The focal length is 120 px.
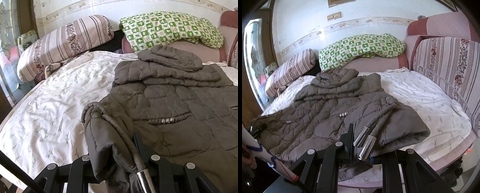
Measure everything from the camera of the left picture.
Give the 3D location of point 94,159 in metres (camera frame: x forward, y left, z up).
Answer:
(0.071, 0.017, -0.043)

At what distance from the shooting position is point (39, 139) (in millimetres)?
229

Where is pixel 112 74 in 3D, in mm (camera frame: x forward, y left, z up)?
(529, 30, 99)

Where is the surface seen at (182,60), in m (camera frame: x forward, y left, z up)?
(0.405, -0.253, 0.148)

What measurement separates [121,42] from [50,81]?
0.550 meters

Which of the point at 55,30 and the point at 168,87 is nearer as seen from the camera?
the point at 168,87

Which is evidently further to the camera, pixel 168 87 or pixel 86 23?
pixel 86 23

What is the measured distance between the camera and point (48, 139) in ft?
0.748

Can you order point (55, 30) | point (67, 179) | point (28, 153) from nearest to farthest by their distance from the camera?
point (67, 179), point (28, 153), point (55, 30)

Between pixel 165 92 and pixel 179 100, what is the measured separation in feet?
0.158

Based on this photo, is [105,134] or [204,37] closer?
[105,134]

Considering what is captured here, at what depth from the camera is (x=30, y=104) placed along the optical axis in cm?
38.8

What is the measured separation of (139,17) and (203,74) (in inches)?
22.34

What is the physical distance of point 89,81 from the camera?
479mm

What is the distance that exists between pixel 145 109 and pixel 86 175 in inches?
8.19

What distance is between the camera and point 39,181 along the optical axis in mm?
47

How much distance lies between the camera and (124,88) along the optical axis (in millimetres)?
331

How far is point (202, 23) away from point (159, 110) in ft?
2.567

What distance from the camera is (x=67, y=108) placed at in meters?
0.323

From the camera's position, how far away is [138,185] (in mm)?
62

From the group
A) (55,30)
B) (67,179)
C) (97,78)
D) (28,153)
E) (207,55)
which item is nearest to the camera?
(67,179)

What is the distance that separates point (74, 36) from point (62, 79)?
1.027 feet

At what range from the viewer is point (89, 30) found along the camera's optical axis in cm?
65.5
